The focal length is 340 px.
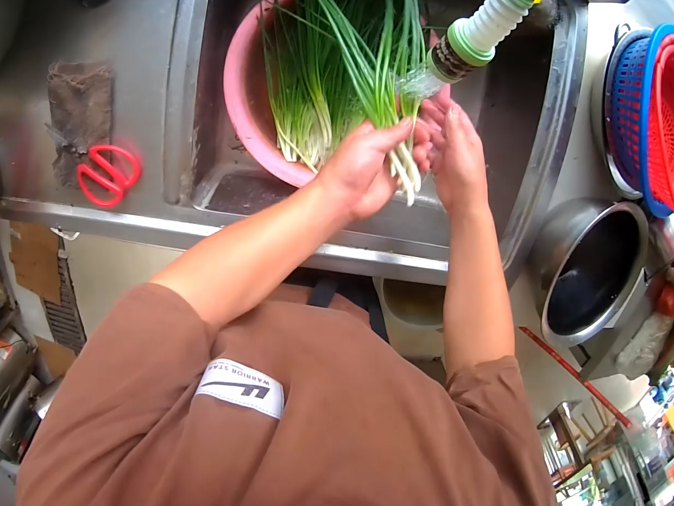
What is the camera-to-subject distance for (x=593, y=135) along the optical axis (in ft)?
1.507

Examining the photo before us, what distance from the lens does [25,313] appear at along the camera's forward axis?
137.9cm

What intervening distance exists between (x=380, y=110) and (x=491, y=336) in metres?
0.289

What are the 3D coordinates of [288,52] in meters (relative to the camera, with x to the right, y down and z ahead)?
(-0.063, -0.306, 0.443)

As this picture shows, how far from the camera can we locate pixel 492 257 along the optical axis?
1.230 ft

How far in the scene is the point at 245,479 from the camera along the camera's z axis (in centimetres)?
15.9

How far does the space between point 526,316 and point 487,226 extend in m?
0.362

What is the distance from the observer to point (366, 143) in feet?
1.063

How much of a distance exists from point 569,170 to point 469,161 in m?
0.317

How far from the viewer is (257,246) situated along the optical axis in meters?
0.311

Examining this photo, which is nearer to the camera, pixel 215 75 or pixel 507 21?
pixel 507 21

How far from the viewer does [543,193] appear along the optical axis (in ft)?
1.597

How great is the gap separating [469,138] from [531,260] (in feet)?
0.991

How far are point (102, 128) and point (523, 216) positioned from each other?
0.657 metres

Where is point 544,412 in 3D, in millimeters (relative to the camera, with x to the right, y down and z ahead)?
(1838, 1337, 2238)

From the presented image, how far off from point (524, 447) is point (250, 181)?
567mm

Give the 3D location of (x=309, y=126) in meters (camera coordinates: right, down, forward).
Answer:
(-0.041, -0.206, 0.519)

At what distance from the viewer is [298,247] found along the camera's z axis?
0.342 metres

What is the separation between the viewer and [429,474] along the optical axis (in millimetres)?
197
